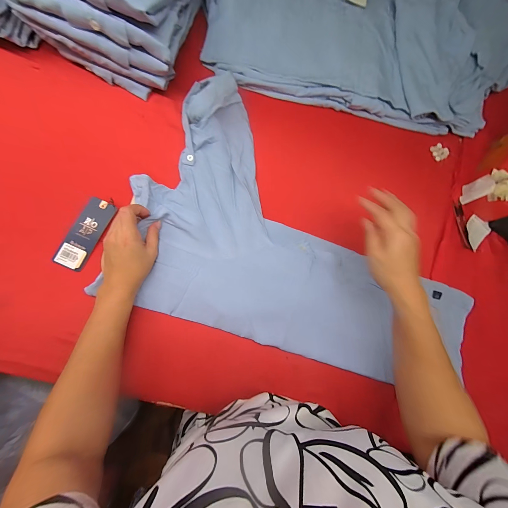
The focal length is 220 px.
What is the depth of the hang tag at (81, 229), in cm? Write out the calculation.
Opposite edges: (105, 200), (64, 267)
Physical size ≈ 12.7 cm
Size in the image = √((105 − 64)² + (267 − 200)²) = 79 px
Depth = focal length × physical size / size in the image = 220 × 12.7 / 79 = 35.4 cm
